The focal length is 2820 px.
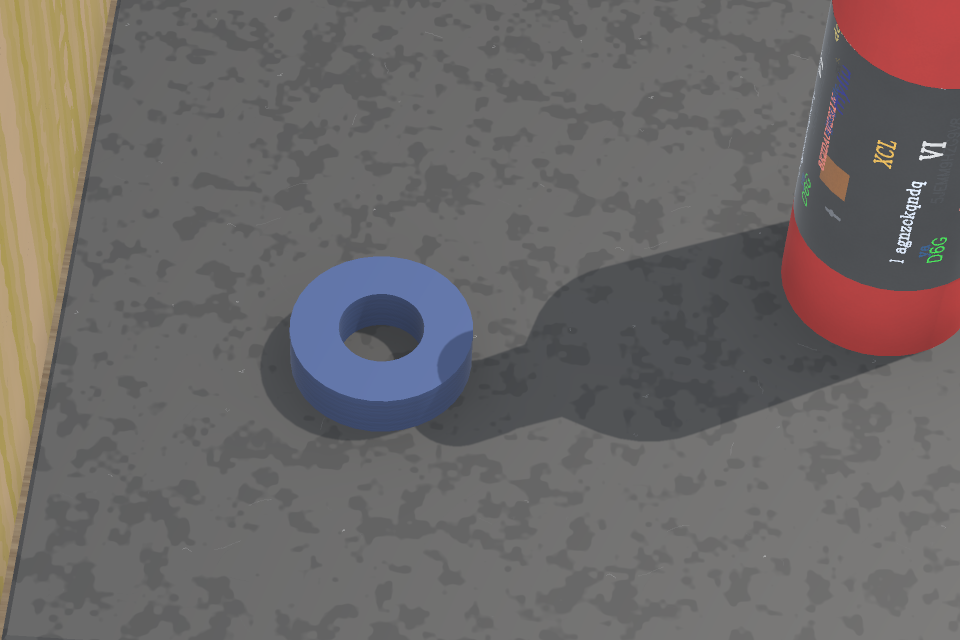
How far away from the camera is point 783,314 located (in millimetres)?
1089

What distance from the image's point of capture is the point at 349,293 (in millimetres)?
1063

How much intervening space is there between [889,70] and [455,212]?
0.218m

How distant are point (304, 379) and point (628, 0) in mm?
248

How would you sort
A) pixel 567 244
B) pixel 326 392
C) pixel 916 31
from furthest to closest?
pixel 567 244
pixel 326 392
pixel 916 31

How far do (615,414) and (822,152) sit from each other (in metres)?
0.126

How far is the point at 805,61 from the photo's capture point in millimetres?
1172

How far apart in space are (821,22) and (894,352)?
177mm

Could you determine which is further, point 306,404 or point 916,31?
point 306,404

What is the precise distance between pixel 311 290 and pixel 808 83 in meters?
0.239

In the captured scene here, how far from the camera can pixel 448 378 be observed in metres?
1.040

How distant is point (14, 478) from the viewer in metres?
1.856

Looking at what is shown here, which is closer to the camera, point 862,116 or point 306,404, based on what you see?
point 862,116

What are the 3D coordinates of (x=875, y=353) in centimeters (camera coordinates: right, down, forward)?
(15.1, 1.3, 107.7)

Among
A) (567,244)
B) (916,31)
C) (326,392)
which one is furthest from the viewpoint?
(567,244)

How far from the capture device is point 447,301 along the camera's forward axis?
1.062 m

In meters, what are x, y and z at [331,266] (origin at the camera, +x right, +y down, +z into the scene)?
(-0.058, -0.021, 1.095)

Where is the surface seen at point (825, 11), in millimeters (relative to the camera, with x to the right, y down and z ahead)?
(146, -130, 1190)

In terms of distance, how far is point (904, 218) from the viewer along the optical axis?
1014mm

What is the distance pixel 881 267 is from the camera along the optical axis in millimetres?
1037

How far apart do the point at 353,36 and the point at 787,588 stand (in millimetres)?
313

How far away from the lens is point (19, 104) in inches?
70.35
